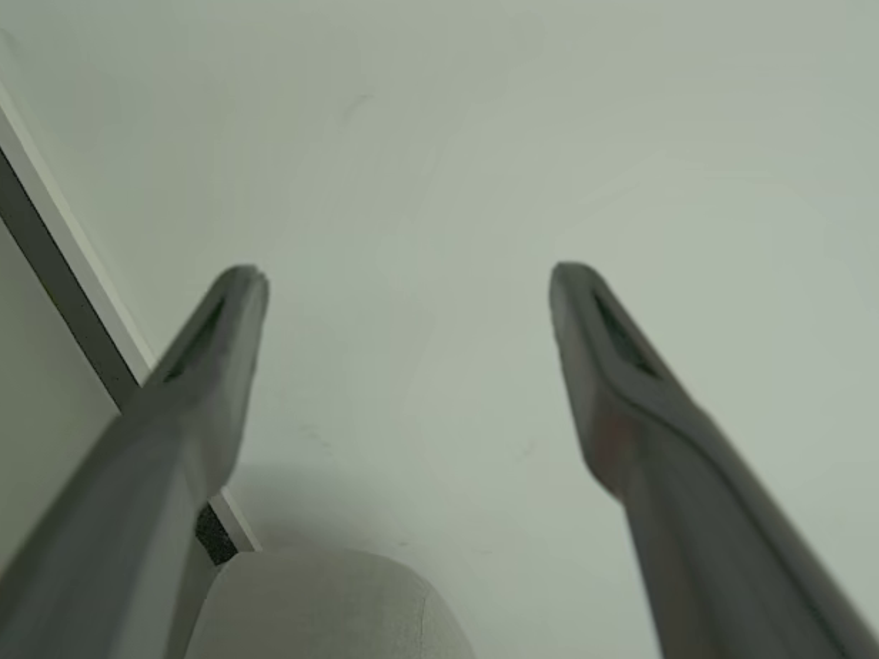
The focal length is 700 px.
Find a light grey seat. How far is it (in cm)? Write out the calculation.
Location: (328, 636)
Edges: (194, 631), (461, 631)
Size in the image = 461 − 194 = 267 px
Physical size ≈ 25.8 cm
Distance = focal length × physical size ÷ size in the image = 700 × 25.8 ÷ 267 = 67.6 cm
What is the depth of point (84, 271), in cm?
69.4
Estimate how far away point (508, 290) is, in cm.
67.0
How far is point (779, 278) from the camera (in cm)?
63.7
